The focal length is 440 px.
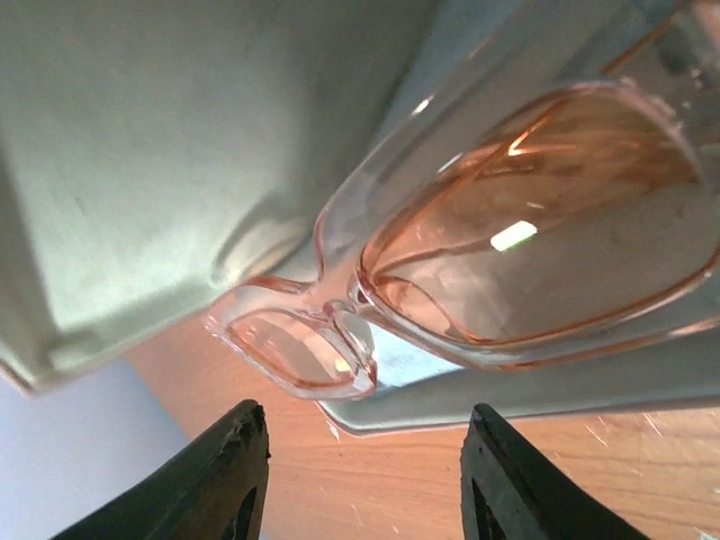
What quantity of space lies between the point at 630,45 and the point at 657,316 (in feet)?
0.154

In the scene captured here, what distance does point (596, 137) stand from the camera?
0.071m

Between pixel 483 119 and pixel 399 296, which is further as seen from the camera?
pixel 399 296

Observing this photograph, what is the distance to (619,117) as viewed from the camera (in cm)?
6.7

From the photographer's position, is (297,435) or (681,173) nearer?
(681,173)

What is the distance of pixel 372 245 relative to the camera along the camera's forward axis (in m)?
0.118

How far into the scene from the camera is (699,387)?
82 millimetres

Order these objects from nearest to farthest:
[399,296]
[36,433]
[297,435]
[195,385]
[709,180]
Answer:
[709,180]
[399,296]
[297,435]
[195,385]
[36,433]

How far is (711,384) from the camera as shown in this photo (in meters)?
0.080

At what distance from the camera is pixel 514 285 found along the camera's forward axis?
97 millimetres

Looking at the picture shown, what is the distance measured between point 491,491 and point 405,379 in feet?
0.220

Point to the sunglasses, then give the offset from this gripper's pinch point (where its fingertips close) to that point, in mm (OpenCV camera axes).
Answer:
(541, 224), offset (34, -41, -11)

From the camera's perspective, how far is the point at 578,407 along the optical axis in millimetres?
104

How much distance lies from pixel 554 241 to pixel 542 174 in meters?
0.014

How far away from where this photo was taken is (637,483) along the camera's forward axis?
0.105 m

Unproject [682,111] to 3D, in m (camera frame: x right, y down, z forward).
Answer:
(0.046, -0.022, 0.062)

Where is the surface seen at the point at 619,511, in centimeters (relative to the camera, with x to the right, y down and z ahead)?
(6.8, 6.4, 11.4)

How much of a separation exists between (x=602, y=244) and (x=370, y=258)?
59 mm
